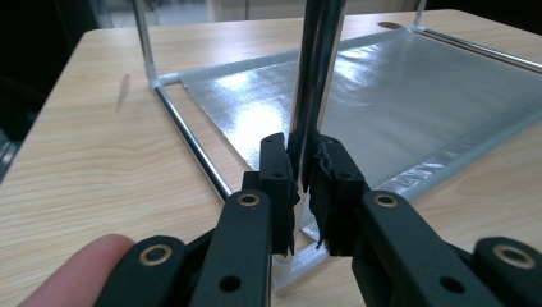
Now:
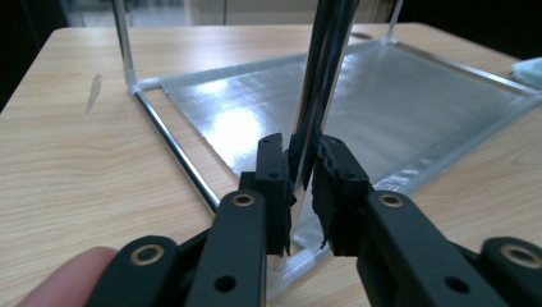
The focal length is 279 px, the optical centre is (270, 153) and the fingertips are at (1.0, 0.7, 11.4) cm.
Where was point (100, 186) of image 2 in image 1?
[130, 186]
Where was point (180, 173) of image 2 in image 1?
[202, 174]
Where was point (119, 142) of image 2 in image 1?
[147, 142]
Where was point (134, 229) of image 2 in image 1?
[165, 229]
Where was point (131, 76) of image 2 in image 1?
[151, 71]
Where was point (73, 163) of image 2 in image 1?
[105, 163]
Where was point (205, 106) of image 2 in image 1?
[222, 100]
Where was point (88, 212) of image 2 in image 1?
[120, 212]
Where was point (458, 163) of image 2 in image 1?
[488, 155]
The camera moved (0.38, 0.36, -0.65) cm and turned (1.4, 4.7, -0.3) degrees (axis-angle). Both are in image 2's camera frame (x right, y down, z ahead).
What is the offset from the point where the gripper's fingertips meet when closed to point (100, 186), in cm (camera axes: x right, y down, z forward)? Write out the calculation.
Same point in image 1: (130, 186)
Lens distortion: small
Without the rotation = (130, 186) rotated by (-1.4, -4.7, 0.3) degrees = (99, 194)
Parallax in y = 194 − 186 = 8 px, too small to triangulate
Depth by eye ≈ 19.8 cm
Right of the camera = (x − centre x) × depth / focal length = (100 − 270) × 19.8 / 279 = -12.1 cm
Down from the camera = (y − centre y) × depth / focal length = (186 − 153) × 19.8 / 279 = 2.3 cm
From the fingertips = (right, down, depth) − fingertips = (-12.1, 2.3, 19.8) − (1.0, 0.7, 11.4) = (-13.1, 1.6, 8.4) cm
Would the fingertips close on that exact spot? no
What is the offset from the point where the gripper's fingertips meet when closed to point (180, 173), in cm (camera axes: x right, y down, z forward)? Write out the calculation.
Same point in image 1: (202, 174)
Lens distortion: small
Without the rotation = (202, 174) rotated by (-1.4, -4.7, 0.3) degrees = (177, 181)
Parallax in y = 181 − 173 = 8 px, too small to triangulate
Depth by eye ≈ 21.6 cm
Right of the camera = (x − centre x) × depth / focal length = (180 − 270) × 21.6 / 279 = -7.0 cm
Down from the camera = (y − centre y) × depth / focal length = (173 − 153) × 21.6 / 279 = 1.5 cm
From the fingertips = (right, down, depth) − fingertips = (-7.0, 1.5, 21.6) − (1.0, 0.7, 11.4) = (-8.0, 0.8, 10.2) cm
Would the fingertips close on that exact spot? no
